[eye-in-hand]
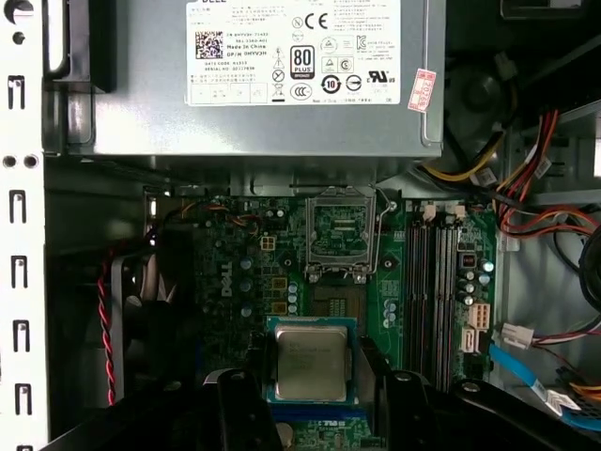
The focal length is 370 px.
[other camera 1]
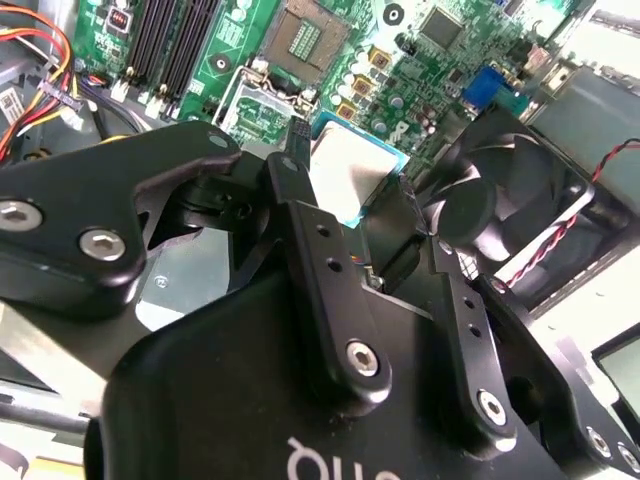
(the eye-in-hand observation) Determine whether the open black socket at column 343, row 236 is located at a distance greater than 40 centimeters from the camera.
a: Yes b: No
b
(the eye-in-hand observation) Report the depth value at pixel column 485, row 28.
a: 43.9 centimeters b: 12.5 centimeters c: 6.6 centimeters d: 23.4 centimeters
d
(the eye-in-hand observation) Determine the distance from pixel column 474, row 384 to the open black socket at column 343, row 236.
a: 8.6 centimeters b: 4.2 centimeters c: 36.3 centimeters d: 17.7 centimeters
d
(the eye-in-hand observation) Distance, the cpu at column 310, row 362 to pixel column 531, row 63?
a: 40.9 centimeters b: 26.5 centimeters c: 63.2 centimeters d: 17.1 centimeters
b
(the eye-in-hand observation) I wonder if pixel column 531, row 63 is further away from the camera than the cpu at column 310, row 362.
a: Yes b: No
a
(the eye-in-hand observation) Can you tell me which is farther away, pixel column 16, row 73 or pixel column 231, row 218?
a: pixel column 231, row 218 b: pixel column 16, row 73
a
